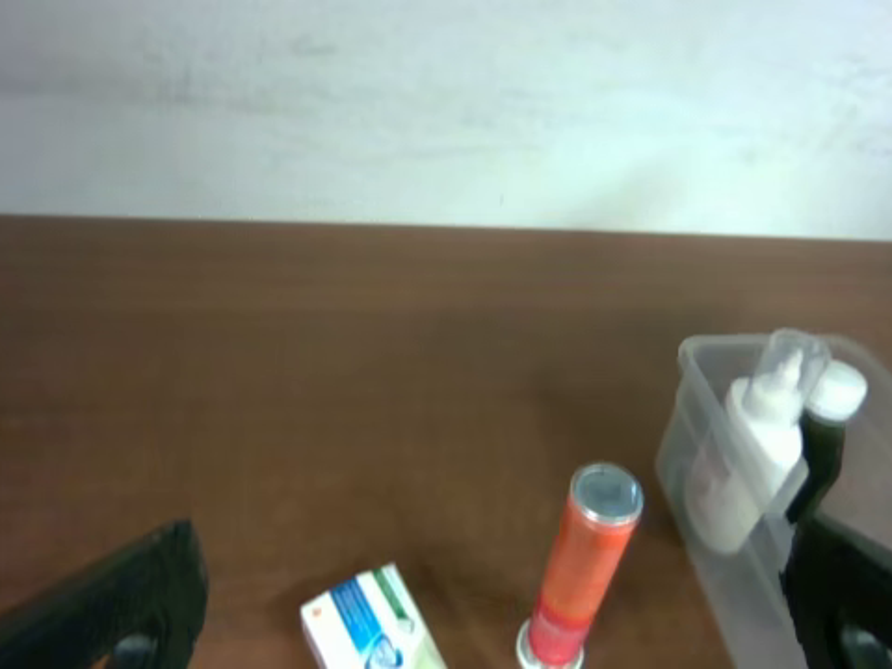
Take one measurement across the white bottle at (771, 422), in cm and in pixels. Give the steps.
Actual size ~ 13.3 cm
Edge pixels: (711, 549), (813, 336)
Size in the image = sqrt((813 - 711)**2 + (549 - 336)**2) = 236 px
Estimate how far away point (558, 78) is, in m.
0.572
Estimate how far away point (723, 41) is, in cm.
57.2
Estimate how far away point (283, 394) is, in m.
0.432
